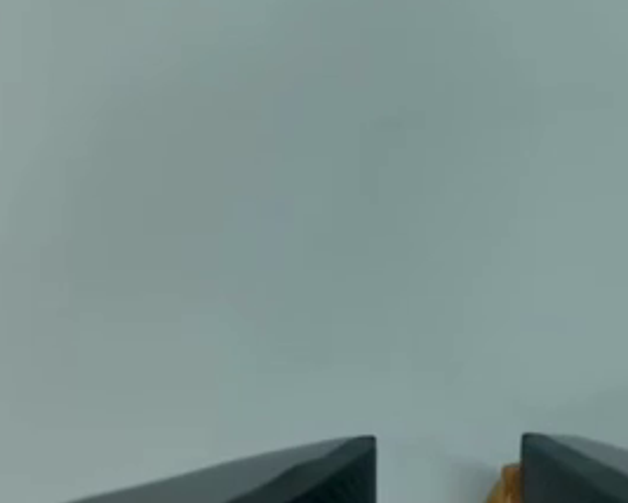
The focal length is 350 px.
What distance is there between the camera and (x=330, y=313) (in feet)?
0.530

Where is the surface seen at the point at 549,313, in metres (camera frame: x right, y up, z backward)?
(0.109, -0.030, -0.141)

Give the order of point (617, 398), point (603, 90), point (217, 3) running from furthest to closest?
point (217, 3), point (603, 90), point (617, 398)

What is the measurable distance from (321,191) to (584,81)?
179 mm

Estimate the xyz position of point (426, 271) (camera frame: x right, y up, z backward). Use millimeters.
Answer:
(51, -9, -158)

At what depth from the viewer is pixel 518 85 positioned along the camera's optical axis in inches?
6.80

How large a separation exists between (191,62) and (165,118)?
4.0cm

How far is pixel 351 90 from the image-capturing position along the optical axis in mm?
189

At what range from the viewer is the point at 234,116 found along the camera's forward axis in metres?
0.197

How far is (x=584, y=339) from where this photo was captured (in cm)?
13.4

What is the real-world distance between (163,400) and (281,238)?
0.095m

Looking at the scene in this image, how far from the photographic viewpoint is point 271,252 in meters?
0.174

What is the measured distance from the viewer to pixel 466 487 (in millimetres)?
131

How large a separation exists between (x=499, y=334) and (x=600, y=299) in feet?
0.196

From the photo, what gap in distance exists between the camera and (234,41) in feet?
0.696

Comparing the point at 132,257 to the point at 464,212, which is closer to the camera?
the point at 464,212

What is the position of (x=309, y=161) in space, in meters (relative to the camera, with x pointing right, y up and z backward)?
(-0.003, 0.045, -0.182)

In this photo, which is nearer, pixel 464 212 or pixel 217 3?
pixel 464 212

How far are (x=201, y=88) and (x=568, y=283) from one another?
0.228 m

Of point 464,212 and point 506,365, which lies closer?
point 506,365

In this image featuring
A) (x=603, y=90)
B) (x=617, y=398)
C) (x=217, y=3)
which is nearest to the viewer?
(x=617, y=398)

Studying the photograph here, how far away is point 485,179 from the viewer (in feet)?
0.534

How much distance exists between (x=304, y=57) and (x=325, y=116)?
0.044 metres
